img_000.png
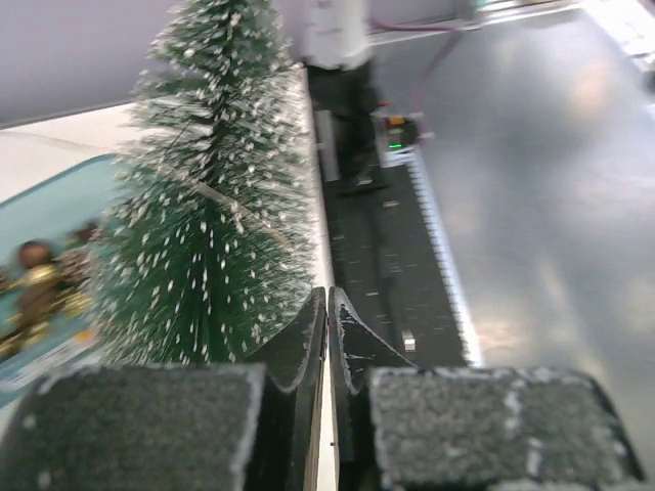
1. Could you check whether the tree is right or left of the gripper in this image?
Left
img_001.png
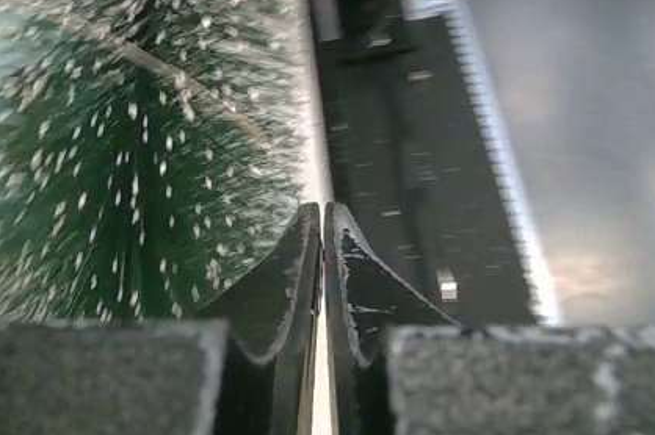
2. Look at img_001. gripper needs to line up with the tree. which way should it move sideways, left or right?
Left
